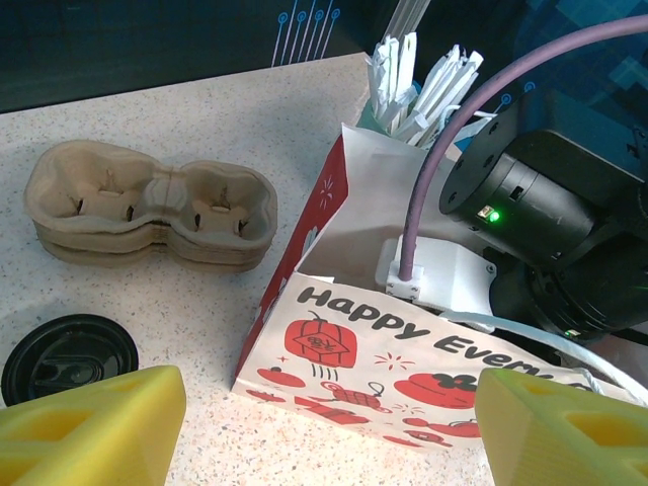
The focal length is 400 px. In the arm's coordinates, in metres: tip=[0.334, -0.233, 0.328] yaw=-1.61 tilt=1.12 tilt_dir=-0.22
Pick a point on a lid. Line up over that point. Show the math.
Lid: at (77, 349)
Where the gripper would land: (210, 481)
Offset right in the picture ≈ -0.126 m
Offset up in the picture ≈ 0.086 m
Picture right, in the arm's axes = (cos(yaw), sin(yaw)) = (cos(-1.61), sin(-1.61)) = (-0.039, -0.999)
Picture up, in the arm's axes = (-sin(yaw), cos(yaw)) = (0.999, -0.039)
Move = offset right × picture right + offset up × picture up = -0.126 × (-0.039, -0.999) + 0.086 × (0.999, -0.039) = (0.091, 0.123) m
New position = tip + move = (0.334, -0.233) + (0.091, 0.123) = (0.425, -0.110) m
Length of the move = √(0.091² + 0.123²) = 0.153 m
Lined up already (within 0.02 m)? 0.153 ≥ 0.02, so no
